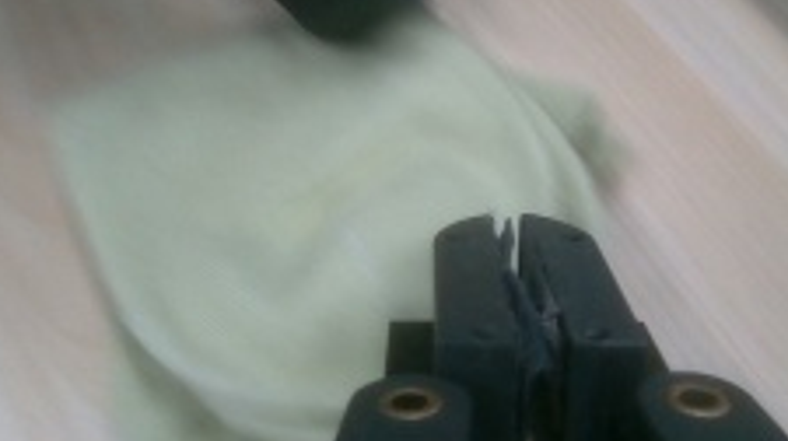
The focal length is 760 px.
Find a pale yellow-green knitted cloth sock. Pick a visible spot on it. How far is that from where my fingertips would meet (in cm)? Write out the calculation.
Where the fingertips would meet: at (496, 271), depth ≈ 11.2 cm
Pale yellow-green knitted cloth sock: at (274, 166), depth ≈ 15.0 cm
Forward = object depth − fingertip depth = 15.0 − 11.2 = 3.8 cm
Right of the fingertips ≈ -4.0 cm
Down from the fingertips ≈ -1.8 cm
Total distance = √(forward² + right² + down²) = √(3.8² + (-4.0)² + (-1.8)²) = 5.8 cm
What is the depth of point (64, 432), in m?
0.131
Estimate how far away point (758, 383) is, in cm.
12.7
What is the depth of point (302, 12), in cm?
14.8
